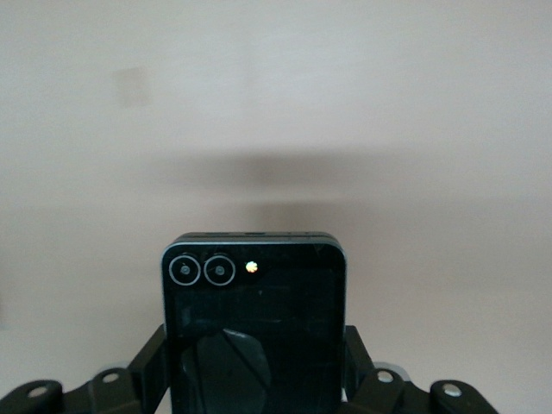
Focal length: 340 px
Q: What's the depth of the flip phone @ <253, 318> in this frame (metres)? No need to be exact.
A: 0.13 metres.
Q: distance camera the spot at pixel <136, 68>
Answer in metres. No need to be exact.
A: 0.27 metres.
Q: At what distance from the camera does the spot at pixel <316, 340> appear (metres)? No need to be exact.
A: 0.13 metres.
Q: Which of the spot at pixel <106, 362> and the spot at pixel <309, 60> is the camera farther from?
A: The spot at pixel <106, 362>.
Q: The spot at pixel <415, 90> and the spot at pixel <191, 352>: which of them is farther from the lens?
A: The spot at pixel <415, 90>.
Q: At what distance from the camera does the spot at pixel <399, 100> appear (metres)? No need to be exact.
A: 0.27 metres.
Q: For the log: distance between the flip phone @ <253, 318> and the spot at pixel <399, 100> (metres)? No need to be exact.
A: 0.22 metres.
